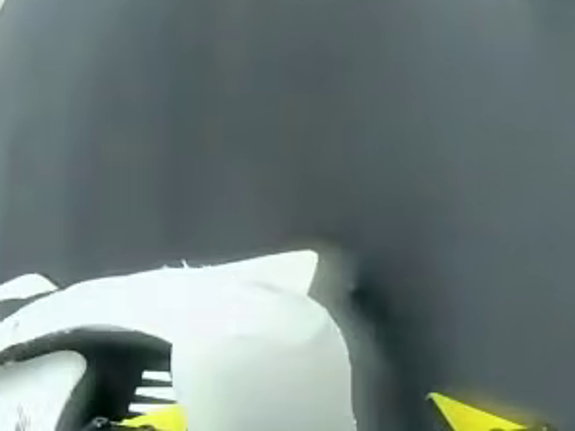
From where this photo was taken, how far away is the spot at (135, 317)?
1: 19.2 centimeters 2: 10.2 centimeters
2
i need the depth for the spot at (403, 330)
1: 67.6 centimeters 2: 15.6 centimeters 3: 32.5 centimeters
2
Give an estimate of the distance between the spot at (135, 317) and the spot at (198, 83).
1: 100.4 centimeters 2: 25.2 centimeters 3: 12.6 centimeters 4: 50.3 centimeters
3
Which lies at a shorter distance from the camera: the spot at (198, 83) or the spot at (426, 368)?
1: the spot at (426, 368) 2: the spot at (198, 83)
1
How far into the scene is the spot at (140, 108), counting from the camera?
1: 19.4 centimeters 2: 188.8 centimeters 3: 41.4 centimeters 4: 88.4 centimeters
1
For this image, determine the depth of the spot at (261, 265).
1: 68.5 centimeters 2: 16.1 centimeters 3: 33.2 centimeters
2
